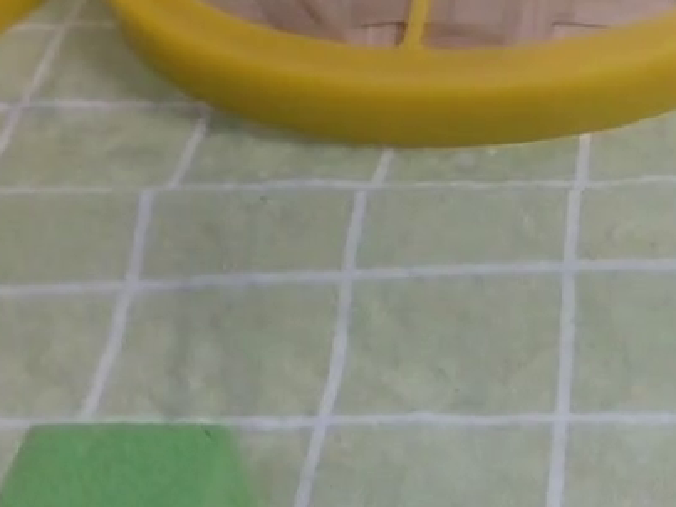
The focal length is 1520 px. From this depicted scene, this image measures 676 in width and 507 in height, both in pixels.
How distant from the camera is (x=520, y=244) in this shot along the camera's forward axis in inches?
13.48

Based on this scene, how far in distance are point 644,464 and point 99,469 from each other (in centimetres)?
10.0

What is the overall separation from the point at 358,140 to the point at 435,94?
2.4cm

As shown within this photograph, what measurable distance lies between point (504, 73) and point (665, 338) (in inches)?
3.54

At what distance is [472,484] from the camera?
0.955 ft

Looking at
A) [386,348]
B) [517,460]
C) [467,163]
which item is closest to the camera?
[517,460]

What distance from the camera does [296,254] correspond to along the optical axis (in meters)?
0.354

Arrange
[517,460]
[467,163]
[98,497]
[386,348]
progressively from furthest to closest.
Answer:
[467,163] > [386,348] > [517,460] > [98,497]

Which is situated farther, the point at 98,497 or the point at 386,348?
the point at 386,348

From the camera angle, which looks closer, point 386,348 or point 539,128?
point 386,348

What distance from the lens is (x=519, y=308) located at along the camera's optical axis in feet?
1.073

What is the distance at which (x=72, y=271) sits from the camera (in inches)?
14.36

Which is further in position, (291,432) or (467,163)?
(467,163)

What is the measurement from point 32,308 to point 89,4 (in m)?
0.134

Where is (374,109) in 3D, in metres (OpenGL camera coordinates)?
(0.009, 0.035, -0.381)

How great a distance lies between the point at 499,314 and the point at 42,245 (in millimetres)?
112

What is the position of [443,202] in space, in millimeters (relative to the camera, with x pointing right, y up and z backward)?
(24, 12, -358)

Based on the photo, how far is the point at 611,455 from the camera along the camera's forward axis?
291mm

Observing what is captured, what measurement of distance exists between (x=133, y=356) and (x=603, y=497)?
0.110m

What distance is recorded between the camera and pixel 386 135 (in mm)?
383

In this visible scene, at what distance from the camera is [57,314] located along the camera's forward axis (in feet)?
1.160

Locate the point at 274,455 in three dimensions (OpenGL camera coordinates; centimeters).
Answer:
(-1.3, -4.0, -30.8)

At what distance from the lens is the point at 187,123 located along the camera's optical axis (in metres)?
0.407
